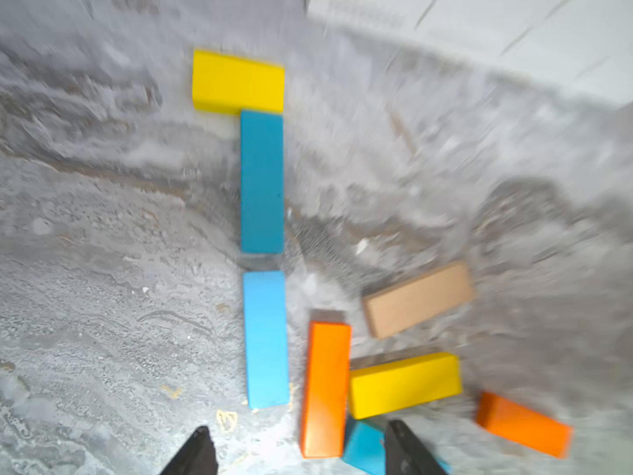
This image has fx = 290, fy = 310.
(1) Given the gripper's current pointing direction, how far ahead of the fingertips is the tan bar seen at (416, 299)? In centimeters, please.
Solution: About 12.6 cm.
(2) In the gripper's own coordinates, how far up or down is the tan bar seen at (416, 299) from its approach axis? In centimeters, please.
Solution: For the arm to point straight at the tan bar seen at (416, 299), its up/down shift in the gripper's own frame is 3.2 cm down.
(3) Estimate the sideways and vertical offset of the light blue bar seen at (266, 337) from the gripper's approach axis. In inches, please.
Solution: Move 0.9 in left and 1.6 in down.
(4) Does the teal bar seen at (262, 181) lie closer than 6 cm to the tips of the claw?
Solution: No.
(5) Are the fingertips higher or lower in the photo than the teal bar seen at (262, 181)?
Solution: The fingertips are lower in the photo.
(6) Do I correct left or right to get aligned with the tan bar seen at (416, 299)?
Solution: Hmm, right.
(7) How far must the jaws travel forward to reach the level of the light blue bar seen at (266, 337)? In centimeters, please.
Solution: 9.4 cm along the approach axis.
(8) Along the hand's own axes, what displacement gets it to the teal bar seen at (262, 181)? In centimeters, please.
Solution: Shift 2.5 cm left, 4.8 cm up and 13.5 cm forward.
